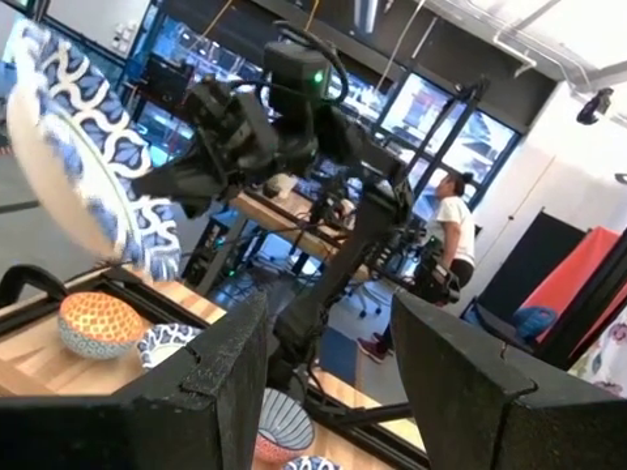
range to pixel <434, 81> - 4.73 metres
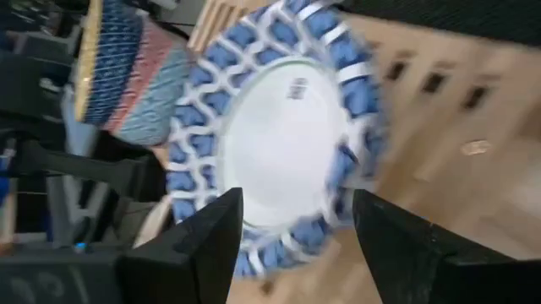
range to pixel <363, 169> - 0.14 metres
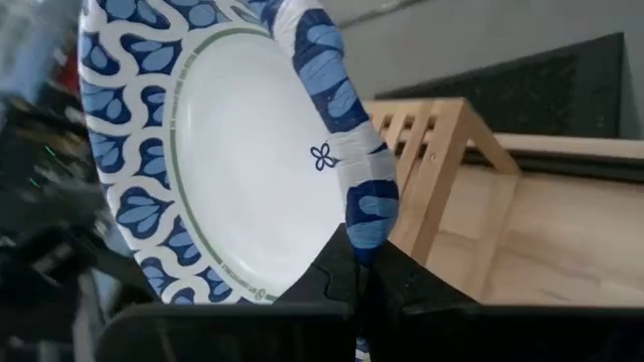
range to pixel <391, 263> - 0.08 metres
